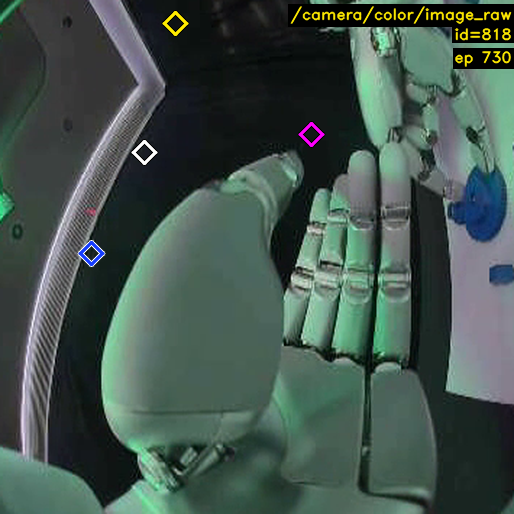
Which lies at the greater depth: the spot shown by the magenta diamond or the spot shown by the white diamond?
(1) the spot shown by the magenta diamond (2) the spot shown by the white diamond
(2)
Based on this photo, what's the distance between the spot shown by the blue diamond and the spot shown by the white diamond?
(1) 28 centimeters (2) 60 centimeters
(2)
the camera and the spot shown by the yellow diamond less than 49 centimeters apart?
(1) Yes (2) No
(2)
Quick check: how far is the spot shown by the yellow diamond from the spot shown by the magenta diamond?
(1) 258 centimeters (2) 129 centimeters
(2)
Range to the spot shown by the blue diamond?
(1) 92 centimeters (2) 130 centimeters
(1)
